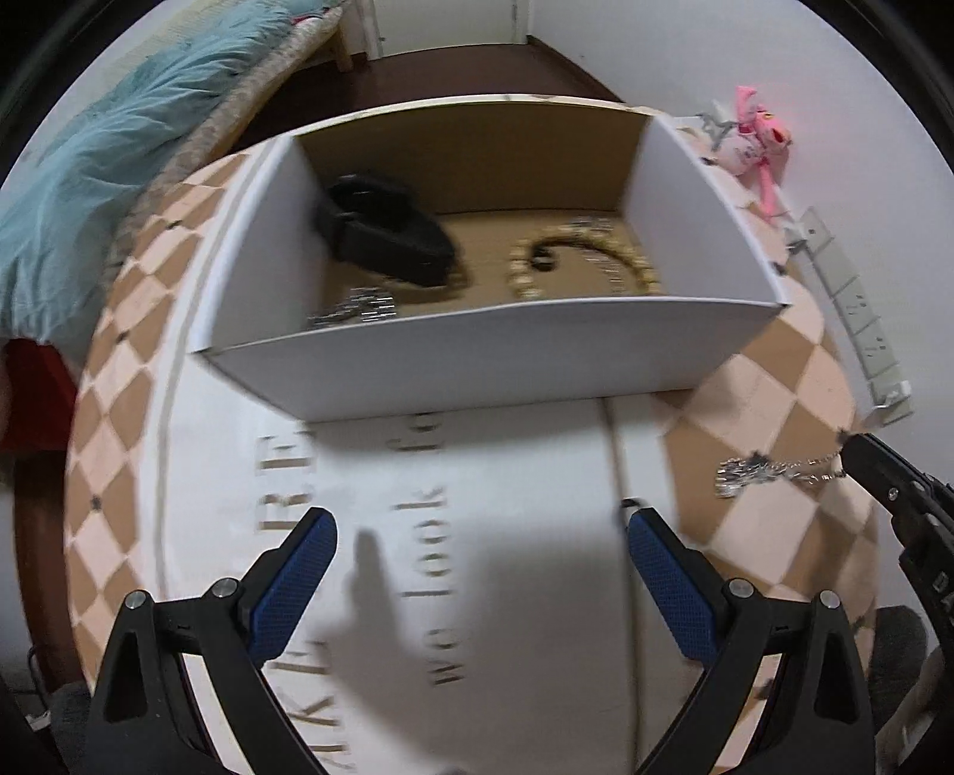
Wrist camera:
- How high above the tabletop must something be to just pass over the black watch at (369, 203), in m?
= 0.044
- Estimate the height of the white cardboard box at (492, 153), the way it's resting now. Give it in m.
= 0.070
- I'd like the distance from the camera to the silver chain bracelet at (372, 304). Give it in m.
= 0.161
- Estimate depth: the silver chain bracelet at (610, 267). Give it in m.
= 0.167
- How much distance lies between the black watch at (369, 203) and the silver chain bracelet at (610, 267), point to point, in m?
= 0.124
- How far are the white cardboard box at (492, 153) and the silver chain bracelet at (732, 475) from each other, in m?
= 0.187
